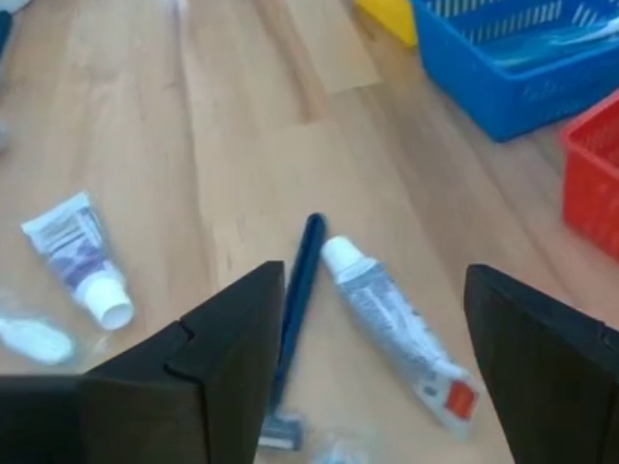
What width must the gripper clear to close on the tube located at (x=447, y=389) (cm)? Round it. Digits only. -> 2
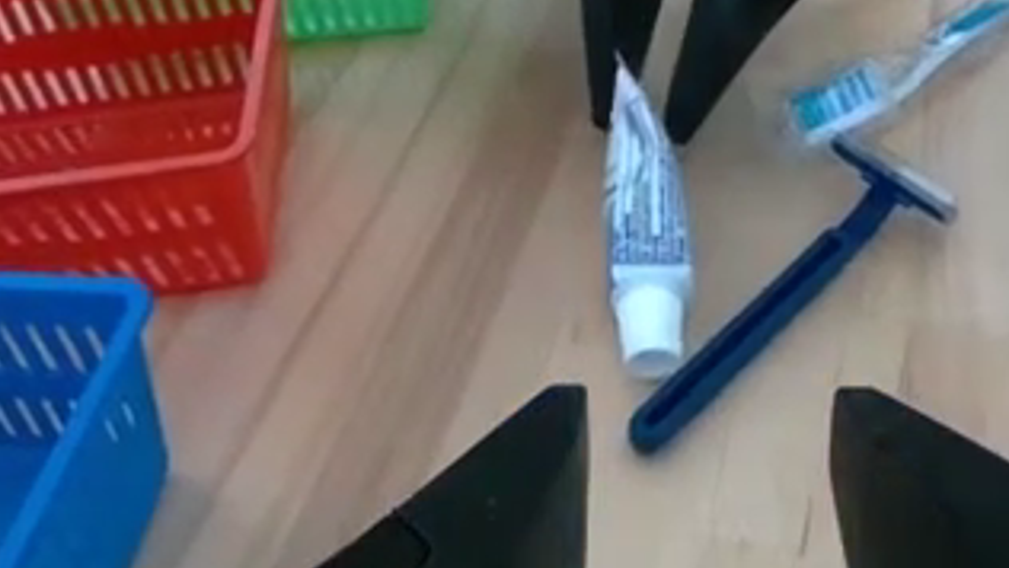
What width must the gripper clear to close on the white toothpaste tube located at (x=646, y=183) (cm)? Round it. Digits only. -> 2
